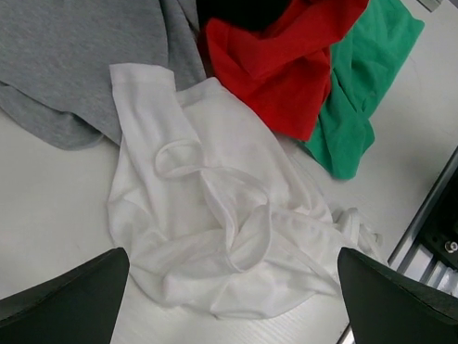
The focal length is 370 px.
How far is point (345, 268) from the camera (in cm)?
14.4
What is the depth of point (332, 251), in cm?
36.6
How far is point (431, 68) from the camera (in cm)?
49.4
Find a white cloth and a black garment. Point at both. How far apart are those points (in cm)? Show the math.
White cloth: at (226, 235), depth: about 35.5 cm
Black garment: at (250, 8), depth: about 34.7 cm
Offset in the image plane: about 22.0 cm
Depth offset = 35.5 - 34.7 = 0.8 cm
Total distance = sqrt(offset in the image plane^2 + depth offset^2) = sqrt(22.0^2 + 0.8^2) = 22.0 cm
